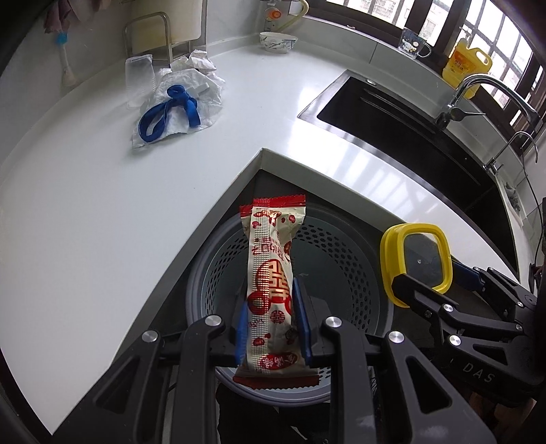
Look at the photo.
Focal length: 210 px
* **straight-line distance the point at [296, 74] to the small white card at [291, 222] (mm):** not in view
* **the white countertop at [102, 212] z distance from camera (mm):** 170
* **red-and-cream snack wrapper pixel:** [271, 290]
* **pixel of the blue strap:** [183, 98]
* **closest between the point at [399, 207] and the point at [373, 132]:** point at [399, 207]
* **estimated depth of the point at [355, 247] (mm):** 295
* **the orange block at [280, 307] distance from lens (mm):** no orange block in view
